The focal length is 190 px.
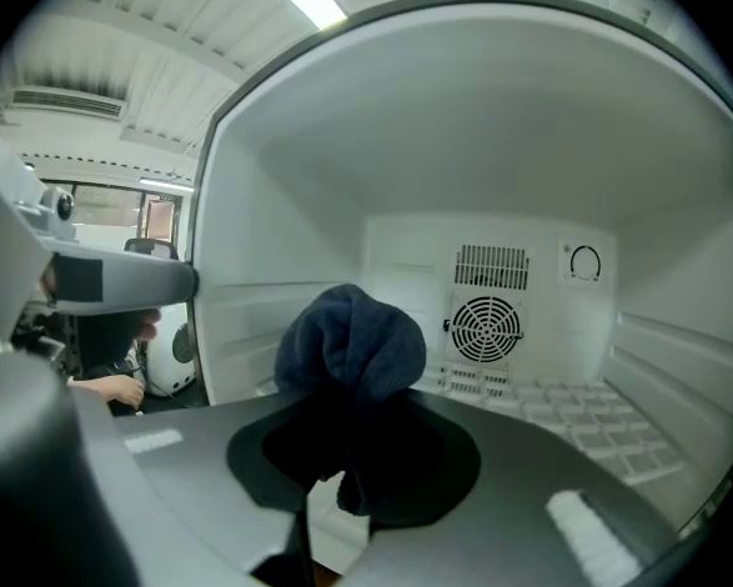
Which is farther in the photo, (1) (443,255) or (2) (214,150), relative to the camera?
(1) (443,255)

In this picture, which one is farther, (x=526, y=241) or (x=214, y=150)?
(x=526, y=241)

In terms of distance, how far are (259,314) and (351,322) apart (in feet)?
0.27

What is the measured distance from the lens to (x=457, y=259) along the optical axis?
0.22m

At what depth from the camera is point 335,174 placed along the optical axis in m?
0.14

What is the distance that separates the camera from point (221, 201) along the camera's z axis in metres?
0.09

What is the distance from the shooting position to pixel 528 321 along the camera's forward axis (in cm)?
18.5

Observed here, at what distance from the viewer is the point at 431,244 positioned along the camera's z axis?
23.0 centimetres

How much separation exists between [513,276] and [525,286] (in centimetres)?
1.8

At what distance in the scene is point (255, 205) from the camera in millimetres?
115

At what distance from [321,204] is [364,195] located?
0.157ft

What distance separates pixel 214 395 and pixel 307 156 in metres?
0.19

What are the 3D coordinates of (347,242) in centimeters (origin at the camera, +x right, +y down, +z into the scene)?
(-2.3, -6.3, 22.9)

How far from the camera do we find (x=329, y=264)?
0.20 m

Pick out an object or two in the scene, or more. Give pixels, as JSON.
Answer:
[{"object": "cloth", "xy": [349, 339]}, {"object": "ribbed floor", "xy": [581, 412]}]

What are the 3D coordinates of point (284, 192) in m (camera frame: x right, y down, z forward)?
(-0.067, -0.082, 0.134)

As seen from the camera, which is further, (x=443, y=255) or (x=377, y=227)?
(x=377, y=227)

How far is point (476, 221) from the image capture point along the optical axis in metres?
0.20
